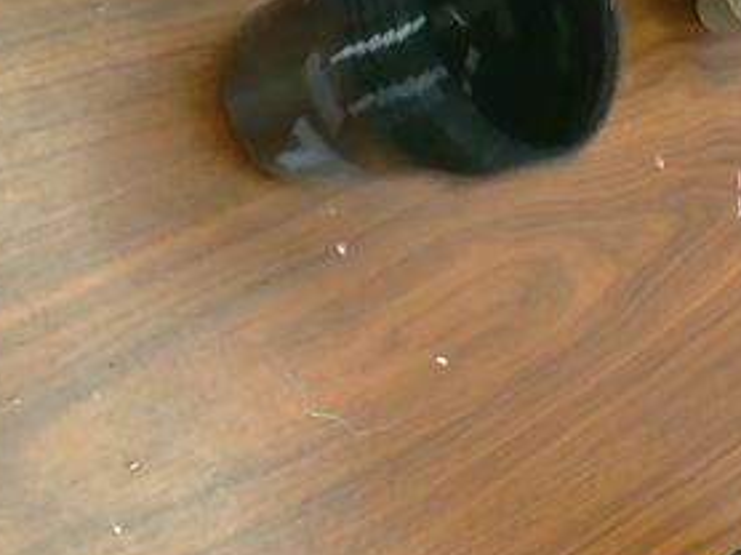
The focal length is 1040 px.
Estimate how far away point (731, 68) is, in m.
0.537
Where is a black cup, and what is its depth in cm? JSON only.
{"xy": [443, 84], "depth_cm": 28.3}
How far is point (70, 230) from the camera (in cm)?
34.8
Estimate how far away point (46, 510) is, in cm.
34.7
